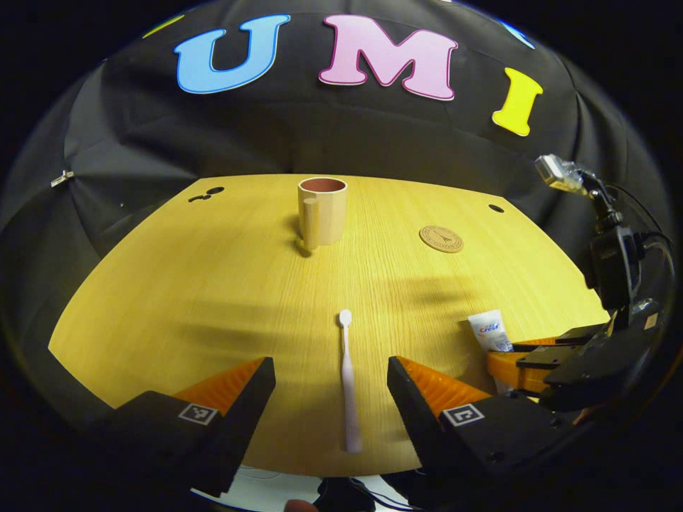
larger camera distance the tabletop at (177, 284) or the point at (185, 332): the tabletop at (177, 284)
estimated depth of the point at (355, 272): 313 millimeters
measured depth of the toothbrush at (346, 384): 179 millimeters
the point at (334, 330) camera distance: 235 millimeters
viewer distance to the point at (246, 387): 94 millimeters
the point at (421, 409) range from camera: 78 millimeters
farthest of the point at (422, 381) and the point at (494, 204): the point at (494, 204)
